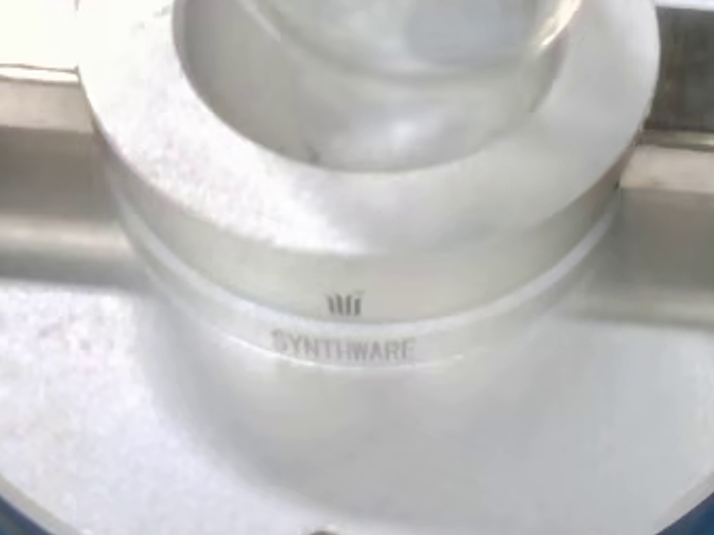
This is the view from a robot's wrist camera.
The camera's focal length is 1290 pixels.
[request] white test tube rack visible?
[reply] nope
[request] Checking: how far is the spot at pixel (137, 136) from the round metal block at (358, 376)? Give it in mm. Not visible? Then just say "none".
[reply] 43mm
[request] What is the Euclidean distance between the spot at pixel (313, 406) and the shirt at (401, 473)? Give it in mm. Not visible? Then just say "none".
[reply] none
